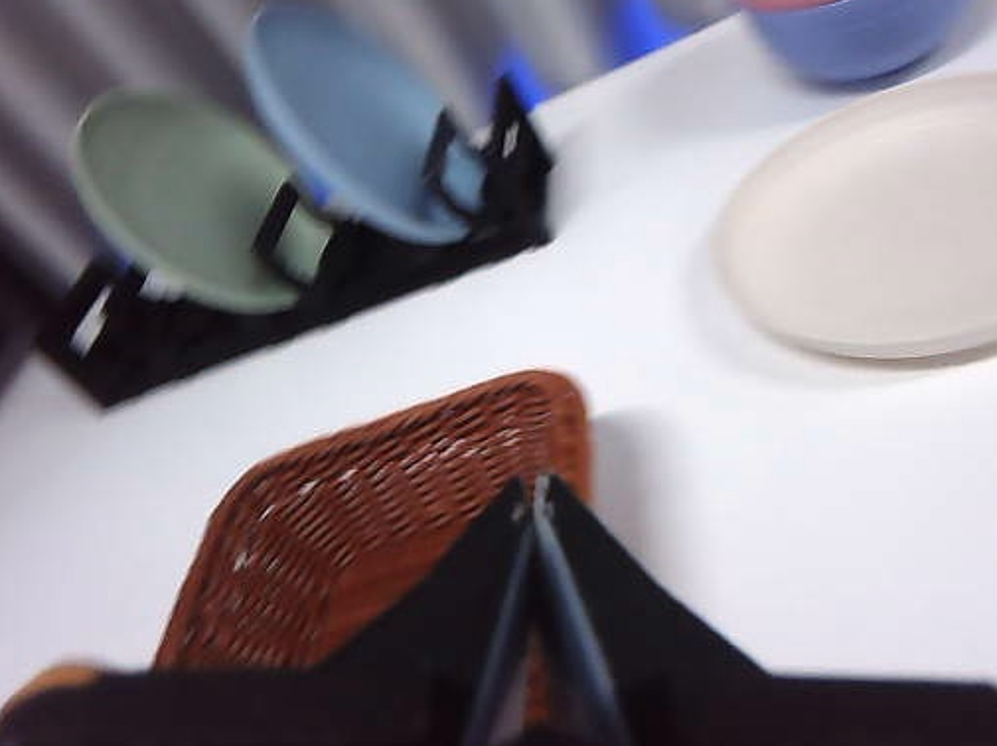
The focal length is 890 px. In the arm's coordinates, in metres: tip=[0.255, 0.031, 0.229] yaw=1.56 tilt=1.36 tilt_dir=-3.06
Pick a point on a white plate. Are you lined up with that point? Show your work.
White plate: pixel (934, 214)
Going straight down, the gripper lands: below the picture
Gap right in the picture ≈ 0.136 m
Gap up in the picture ≈ 0.311 m
Picture right, in the arm's axes = (cos(yaw), sin(yaw)) = (cos(1.56), sin(1.56)) = (0.011, 1.000)
Picture up, in the arm's axes = (-sin(yaw), cos(yaw)) = (-1.000, 0.011)
Move = gap right * picture right + gap up * picture up = 0.136 * (0.011, 1.000) + 0.311 * (-1.000, 0.011) = (-0.310, 0.139) m
New position = tip + move = (0.255, 0.031) + (-0.310, 0.139) = (-0.055, 0.170) m
Length of the move = sqrt((-0.310)^2 + 0.139^2) = 0.340 m
Lined up (within 0.02 m)? 0.340 >= 0.02, so no
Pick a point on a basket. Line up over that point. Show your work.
Basket: pixel (383, 510)
Going straight down, the gripper lands: below the picture
Gap right in the picture ≈ -0.158 m
Gap up in the picture ≈ 0.222 m
Picture right, in the arm's axes = (cos(yaw), sin(yaw)) = (cos(1.56), sin(1.56)) = (0.011, 1.000)
Picture up, in the arm's axes = (-sin(yaw), cos(yaw)) = (-1.000, 0.011)
Move = gap right * picture right + gap up * picture up = -0.158 * (0.011, 1.000) + 0.222 * (-1.000, 0.011) = (-0.224, -0.156) m
New position = tip + move = (0.255, 0.031) + (-0.224, -0.156) = (0.031, -0.125) m
Length of the move = sqrt((-0.224)^2 + (-0.156)^2) = 0.273 m
Lined up before the move (within 0.02 m)? 0.273 >= 0.02, so no
